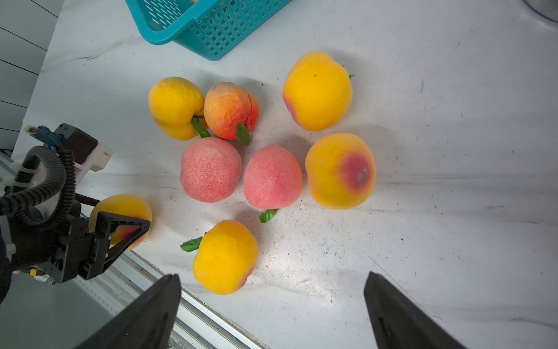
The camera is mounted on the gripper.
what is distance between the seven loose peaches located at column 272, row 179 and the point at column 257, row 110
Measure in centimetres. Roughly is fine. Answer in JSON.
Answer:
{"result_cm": 10}
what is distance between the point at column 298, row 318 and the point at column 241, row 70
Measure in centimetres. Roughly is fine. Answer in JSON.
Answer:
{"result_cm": 34}
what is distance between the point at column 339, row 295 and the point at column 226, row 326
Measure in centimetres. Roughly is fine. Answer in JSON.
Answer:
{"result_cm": 17}
